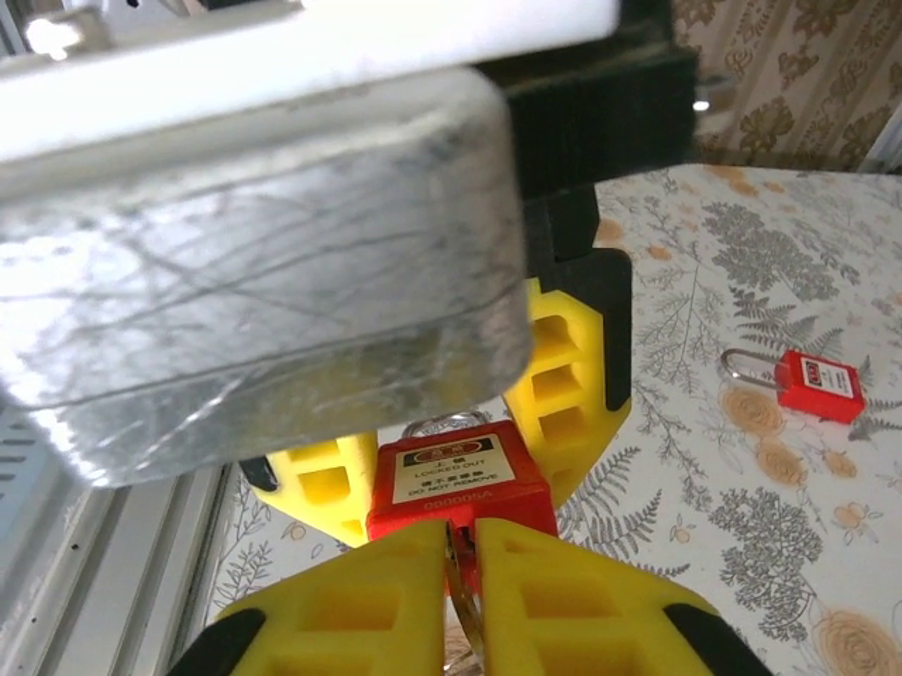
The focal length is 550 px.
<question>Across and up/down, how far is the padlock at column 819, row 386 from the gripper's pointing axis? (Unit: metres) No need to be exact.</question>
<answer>You'd move 0.24 m to the right and 0.11 m down.</answer>
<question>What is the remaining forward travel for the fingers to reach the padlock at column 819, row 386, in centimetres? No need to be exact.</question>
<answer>24 cm forward.</answer>
